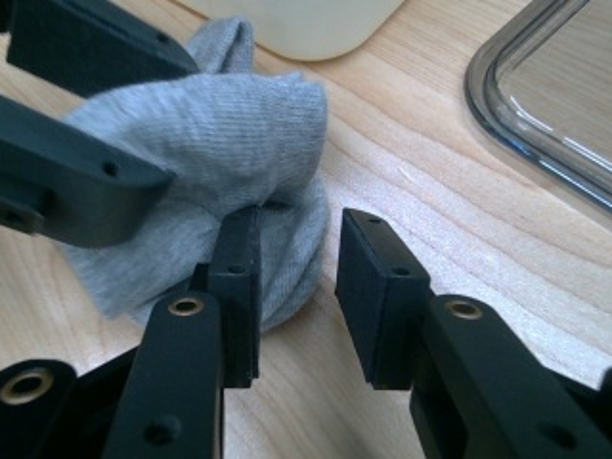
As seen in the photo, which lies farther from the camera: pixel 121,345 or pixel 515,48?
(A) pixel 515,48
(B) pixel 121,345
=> A
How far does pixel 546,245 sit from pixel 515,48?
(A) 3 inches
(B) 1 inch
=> A
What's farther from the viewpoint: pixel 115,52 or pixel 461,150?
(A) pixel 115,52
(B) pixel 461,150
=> B
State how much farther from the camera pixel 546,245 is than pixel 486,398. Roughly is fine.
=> 3 inches
